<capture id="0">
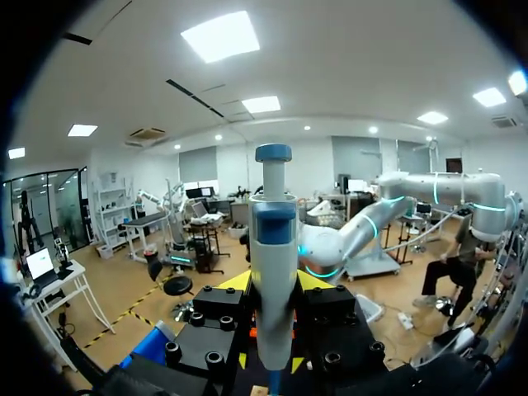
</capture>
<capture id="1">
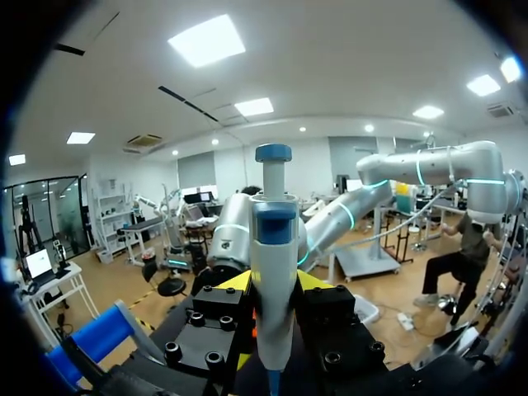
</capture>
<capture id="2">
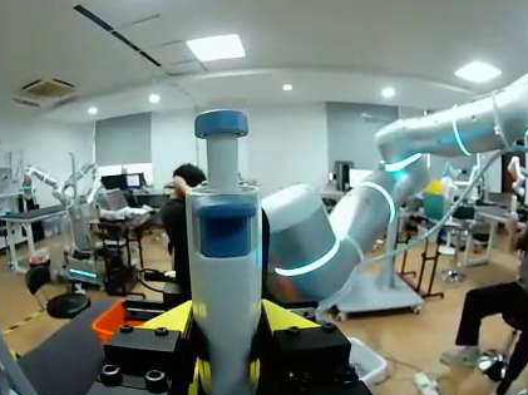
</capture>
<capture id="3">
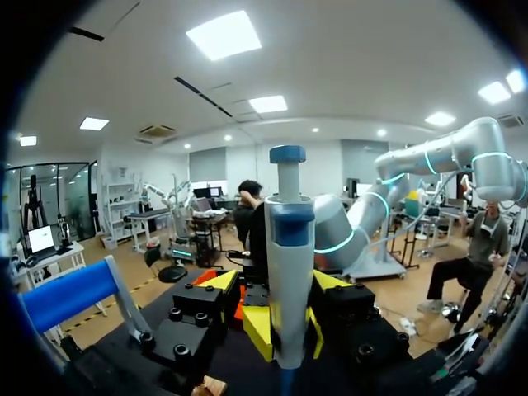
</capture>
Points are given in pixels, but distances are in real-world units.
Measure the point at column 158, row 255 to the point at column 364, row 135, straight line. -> 17.5 feet.
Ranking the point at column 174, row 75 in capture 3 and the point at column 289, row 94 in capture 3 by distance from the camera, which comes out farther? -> The point at column 289, row 94 in capture 3.
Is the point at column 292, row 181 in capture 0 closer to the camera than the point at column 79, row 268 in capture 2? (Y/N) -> N.
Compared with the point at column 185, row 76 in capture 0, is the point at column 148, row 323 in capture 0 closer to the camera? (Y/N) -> Y.
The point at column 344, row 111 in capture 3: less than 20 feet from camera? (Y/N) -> Y.
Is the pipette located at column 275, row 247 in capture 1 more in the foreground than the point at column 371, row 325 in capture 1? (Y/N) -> Y.
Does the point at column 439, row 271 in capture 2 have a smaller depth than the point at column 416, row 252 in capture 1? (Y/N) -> N.
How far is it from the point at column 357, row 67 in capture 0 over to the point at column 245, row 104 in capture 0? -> 6.1 feet.
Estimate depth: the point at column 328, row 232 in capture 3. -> 1.1 feet.
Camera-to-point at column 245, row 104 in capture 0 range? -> 8.4 feet.
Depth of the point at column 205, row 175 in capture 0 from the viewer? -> 18.5 feet.
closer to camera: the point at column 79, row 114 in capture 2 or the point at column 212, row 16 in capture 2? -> The point at column 212, row 16 in capture 2.
